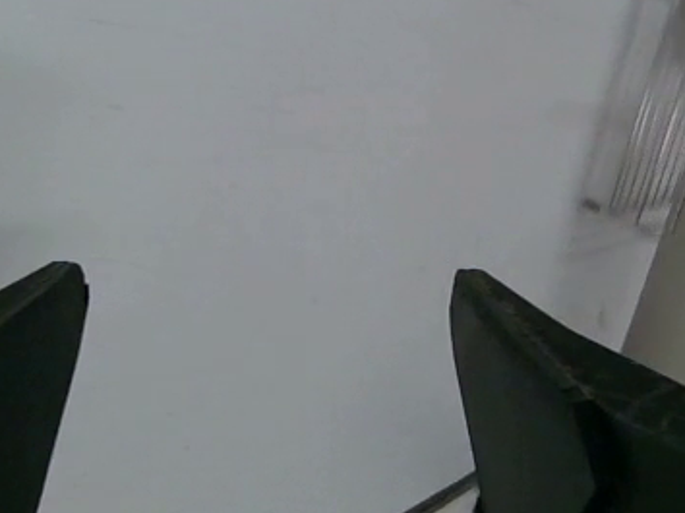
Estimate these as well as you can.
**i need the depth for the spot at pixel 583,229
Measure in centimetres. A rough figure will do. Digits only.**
69

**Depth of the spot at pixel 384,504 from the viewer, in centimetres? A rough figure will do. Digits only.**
56

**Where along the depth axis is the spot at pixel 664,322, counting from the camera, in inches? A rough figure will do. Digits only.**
40

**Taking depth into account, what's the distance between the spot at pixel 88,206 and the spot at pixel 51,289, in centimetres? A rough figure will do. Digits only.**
15

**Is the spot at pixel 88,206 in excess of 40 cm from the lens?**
Nope

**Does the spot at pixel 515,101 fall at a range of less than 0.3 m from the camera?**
Nope

